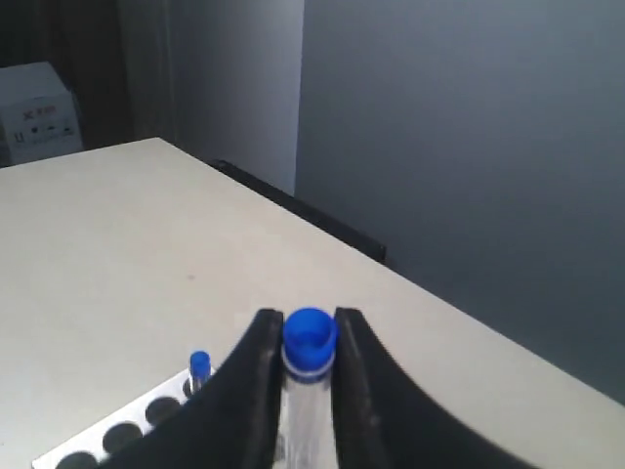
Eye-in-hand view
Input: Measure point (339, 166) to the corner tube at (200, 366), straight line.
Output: Approx. 32 inches
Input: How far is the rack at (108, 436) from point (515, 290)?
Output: Approx. 27 inches
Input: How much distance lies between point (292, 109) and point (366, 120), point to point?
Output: Approx. 9 inches
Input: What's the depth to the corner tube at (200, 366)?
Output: Approx. 11 inches
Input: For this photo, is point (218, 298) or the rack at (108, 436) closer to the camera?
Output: The rack at (108, 436)
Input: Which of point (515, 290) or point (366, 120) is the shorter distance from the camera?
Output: Point (515, 290)
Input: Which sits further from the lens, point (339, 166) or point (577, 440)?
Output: Point (339, 166)
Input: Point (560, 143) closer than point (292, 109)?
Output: Yes
